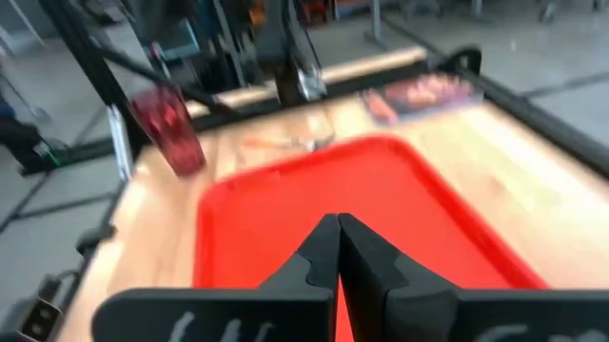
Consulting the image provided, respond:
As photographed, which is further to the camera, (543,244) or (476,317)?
(543,244)

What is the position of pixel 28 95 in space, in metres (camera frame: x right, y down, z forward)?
(-3.075, -0.848, 3.367)

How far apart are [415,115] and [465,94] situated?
119 millimetres

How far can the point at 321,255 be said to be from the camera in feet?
0.24

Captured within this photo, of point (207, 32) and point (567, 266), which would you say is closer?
point (567, 266)

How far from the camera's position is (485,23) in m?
3.05

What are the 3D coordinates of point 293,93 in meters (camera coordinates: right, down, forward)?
(-0.027, -0.173, 0.678)

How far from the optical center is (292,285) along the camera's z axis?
2.30 inches

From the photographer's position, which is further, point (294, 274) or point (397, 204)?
point (397, 204)

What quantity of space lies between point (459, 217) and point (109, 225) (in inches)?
20.43

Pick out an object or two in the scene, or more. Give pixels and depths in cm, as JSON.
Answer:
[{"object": "fork", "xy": [285, 142], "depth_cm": 59.3}]

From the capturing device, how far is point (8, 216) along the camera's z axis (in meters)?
2.21

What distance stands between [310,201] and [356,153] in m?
0.13

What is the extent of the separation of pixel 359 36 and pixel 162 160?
3.28m

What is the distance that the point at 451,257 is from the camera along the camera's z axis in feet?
1.13

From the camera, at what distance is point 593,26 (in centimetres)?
255.0

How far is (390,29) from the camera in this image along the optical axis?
3.40m

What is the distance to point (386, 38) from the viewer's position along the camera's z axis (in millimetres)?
3201
